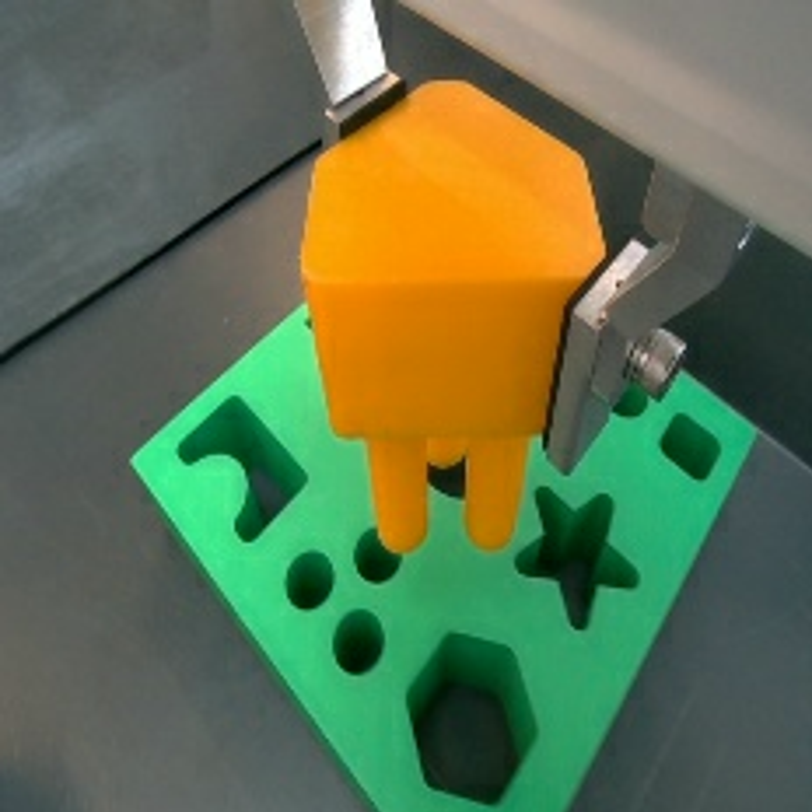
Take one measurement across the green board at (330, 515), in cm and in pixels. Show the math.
True size ≈ 23.8 cm
Edge pixels: (165, 430), (635, 672)
Size in pixels = √((635 − 165)² + (672 − 430)²) = 529 px
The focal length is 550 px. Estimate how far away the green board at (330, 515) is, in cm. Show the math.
Depth = focal length × true size ÷ size in pixels = 550 × 23.8 ÷ 529 = 24.7 cm
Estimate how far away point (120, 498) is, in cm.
31.3
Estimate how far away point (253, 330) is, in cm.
37.5
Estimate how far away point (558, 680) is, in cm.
22.5
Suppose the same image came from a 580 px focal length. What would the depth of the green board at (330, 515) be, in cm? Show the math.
Depth = focal length × true size ÷ size in pixels = 580 × 23.8 ÷ 529 = 26.1 cm
